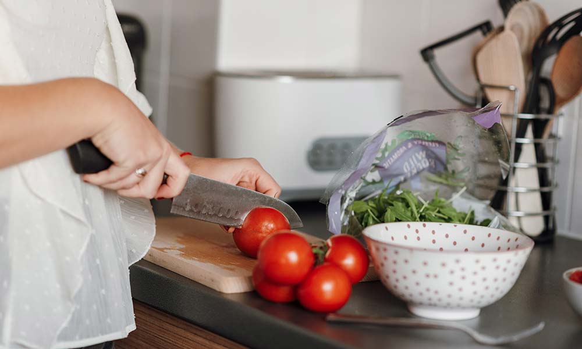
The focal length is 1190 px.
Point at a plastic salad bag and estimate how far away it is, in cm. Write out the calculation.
Location: (422, 171)
Edge pixels: (321, 201), (508, 145)
Apparent size = sqrt((508 - 321)^2 + (201 - 145)^2) = 195 px
Real size ≈ 22.1 cm
Distance from the camera = focal length * real size / apparent size = 1190 * 22.1 / 195 = 134.9 cm
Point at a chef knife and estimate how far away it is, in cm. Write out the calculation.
Location: (194, 193)
Edge pixels: (68, 155), (302, 225)
Apparent size = sqrt((302 - 68)^2 + (225 - 155)^2) = 244 px
Real size ≈ 25.8 cm
Distance from the camera = focal length * real size / apparent size = 1190 * 25.8 / 244 = 125.8 cm
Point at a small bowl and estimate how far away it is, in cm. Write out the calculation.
Location: (447, 266)
Edge pixels: (372, 260), (520, 270)
Apparent size = sqrt((520 - 372)^2 + (270 - 260)^2) = 148 px
Real size ≈ 13.9 cm
Distance from the camera = focal length * real size / apparent size = 1190 * 13.9 / 148 = 111.8 cm
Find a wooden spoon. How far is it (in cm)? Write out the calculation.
Location: (511, 73)
Edge pixels: (518, 3), (532, 234)
Apparent size = sqrt((532 - 518)^2 + (234 - 3)^2) = 231 px
Real size ≈ 29.0 cm
Distance from the camera = focal length * real size / apparent size = 1190 * 29.0 / 231 = 149.4 cm
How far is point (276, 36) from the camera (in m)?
1.842
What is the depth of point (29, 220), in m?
1.095
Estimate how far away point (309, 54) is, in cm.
187.5
